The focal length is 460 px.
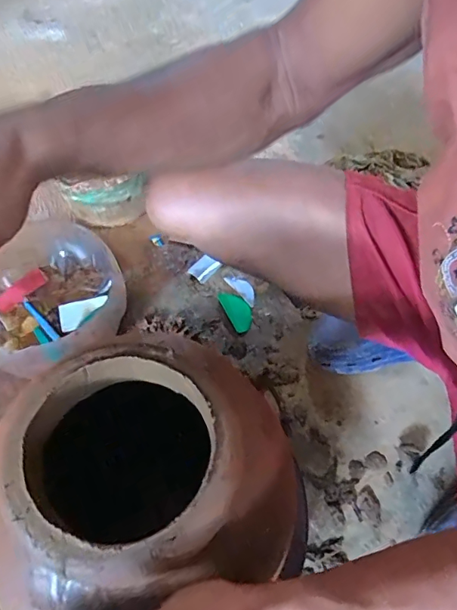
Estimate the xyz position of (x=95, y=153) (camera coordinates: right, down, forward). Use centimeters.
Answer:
(-8.3, -9.5, 29.0)

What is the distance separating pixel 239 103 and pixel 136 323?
49.9 cm

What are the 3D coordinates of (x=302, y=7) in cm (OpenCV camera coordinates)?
(5.5, -22.2, 34.3)

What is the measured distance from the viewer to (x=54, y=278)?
2.677 feet

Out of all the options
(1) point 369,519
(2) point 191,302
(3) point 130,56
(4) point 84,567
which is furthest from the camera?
(3) point 130,56

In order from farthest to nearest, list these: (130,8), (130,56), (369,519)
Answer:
(130,8) > (130,56) > (369,519)

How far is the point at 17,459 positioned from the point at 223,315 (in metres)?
0.542

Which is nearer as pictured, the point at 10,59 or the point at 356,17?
the point at 356,17

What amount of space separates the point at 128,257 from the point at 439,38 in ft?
2.256

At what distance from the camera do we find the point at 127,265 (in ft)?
2.808

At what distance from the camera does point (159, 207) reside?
0.506 m

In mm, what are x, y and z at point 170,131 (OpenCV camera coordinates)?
(-41, -122, 323)

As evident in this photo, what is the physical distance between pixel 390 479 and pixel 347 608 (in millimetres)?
444

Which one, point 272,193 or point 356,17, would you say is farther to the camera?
point 272,193

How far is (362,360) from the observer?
712mm

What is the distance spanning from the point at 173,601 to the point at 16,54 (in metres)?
1.393

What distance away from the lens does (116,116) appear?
0.293 meters

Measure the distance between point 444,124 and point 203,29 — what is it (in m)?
1.196

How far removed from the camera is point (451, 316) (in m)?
0.351

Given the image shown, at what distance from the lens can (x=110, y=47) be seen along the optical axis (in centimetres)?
118.3

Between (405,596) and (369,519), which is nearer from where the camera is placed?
(405,596)

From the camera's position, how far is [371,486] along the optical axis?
2.127 ft

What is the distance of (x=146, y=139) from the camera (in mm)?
311
